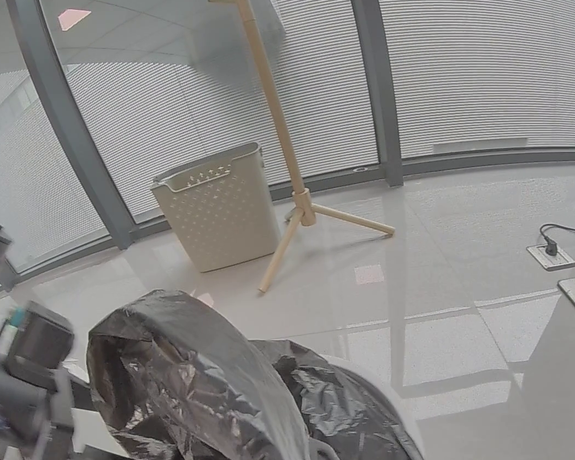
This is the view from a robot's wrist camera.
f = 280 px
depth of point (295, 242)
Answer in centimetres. 103.4 cm
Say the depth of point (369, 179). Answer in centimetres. 134.3 cm
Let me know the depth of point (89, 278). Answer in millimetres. 1318 mm
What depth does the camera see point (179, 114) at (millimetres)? 1327 mm
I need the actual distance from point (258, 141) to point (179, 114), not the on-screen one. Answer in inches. 15.9 in
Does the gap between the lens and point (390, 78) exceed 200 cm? No
